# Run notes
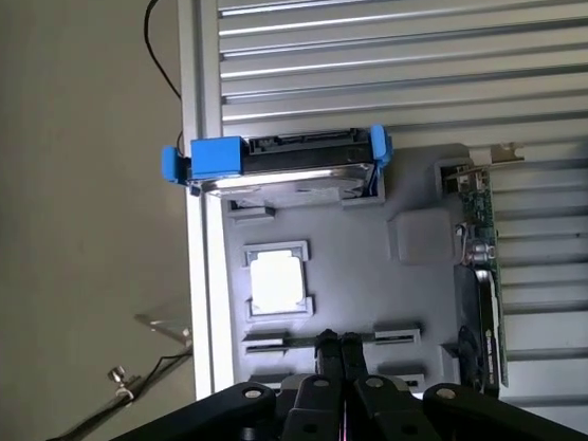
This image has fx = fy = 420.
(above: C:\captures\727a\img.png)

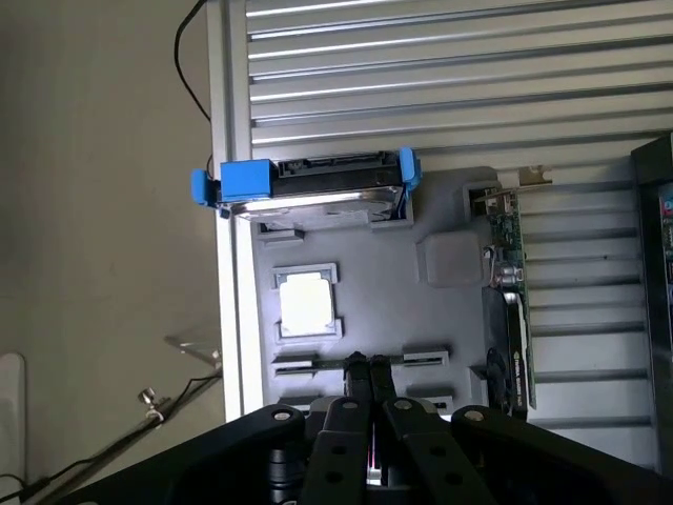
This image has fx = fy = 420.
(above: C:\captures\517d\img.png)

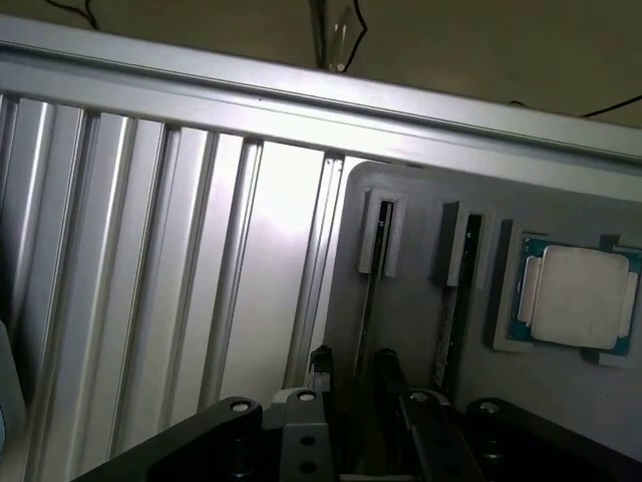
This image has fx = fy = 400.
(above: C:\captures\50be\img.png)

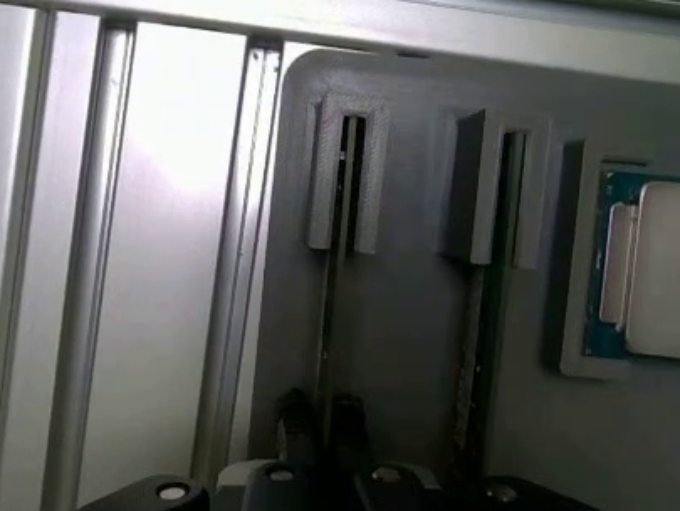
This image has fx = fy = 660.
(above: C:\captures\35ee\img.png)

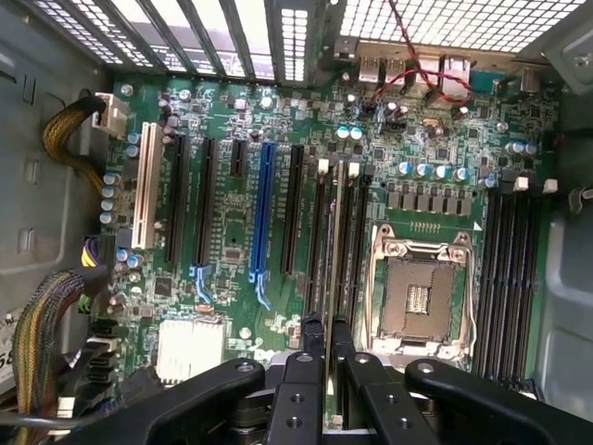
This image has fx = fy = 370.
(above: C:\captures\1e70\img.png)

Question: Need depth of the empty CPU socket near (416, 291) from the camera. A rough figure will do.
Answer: 259 mm, roughly.

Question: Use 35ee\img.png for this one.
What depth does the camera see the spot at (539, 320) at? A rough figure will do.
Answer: 179 mm from the camera.

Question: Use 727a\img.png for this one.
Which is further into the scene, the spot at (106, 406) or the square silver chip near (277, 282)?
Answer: I'd go with the spot at (106, 406).

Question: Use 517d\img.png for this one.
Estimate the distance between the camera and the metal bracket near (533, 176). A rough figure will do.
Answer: Maybe 231 mm.

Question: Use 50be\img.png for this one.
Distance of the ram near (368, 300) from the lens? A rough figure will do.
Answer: 182 mm, roughly.

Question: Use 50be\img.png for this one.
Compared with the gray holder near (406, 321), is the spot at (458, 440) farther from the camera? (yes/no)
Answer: No

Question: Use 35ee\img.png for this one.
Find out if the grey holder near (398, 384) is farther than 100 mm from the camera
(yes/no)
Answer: Yes

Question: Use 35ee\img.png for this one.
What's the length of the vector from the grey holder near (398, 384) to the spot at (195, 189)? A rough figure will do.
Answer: They're about 74 mm apart.

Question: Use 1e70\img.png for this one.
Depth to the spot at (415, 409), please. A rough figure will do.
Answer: 81 mm, roughly.

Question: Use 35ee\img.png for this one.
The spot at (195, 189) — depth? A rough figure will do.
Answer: It's 173 mm away.

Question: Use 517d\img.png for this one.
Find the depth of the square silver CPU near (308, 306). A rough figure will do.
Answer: It's roughly 348 mm from the lens.

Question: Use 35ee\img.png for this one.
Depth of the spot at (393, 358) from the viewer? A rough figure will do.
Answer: 176 mm.

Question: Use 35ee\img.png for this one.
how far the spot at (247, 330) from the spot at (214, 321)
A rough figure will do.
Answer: About 10 mm, straight-line.

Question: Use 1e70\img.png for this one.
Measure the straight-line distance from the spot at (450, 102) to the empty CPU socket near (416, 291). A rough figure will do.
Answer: Just about 133 mm.

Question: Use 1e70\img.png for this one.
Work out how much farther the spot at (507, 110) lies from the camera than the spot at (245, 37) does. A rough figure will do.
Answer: Roughly 63 mm.

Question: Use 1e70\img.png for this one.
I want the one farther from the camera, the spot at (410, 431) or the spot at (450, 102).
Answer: The spot at (450, 102) is deeper.

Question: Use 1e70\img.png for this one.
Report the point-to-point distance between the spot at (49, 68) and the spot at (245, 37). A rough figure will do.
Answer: Around 113 mm, point to point.

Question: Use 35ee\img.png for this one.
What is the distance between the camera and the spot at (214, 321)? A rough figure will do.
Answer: That's 177 mm.

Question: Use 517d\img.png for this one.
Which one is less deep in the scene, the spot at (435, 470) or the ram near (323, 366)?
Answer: The spot at (435, 470), it seems.

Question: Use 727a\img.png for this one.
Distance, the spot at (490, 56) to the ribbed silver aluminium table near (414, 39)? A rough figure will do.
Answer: Close to 67 mm.

